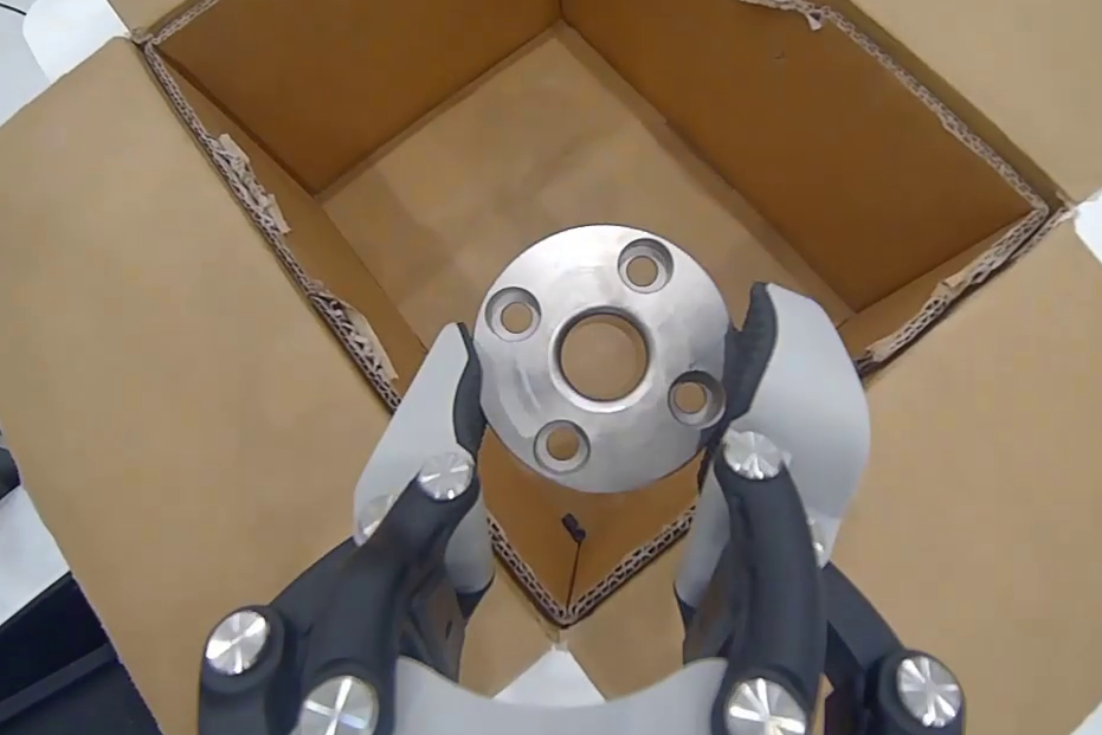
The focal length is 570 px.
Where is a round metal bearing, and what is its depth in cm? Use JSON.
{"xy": [620, 433], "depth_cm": 11.3}
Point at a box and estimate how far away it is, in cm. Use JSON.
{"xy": [819, 13], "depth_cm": 22.2}
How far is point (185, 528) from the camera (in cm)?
18.8
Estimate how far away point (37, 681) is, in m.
0.576
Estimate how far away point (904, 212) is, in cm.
25.4
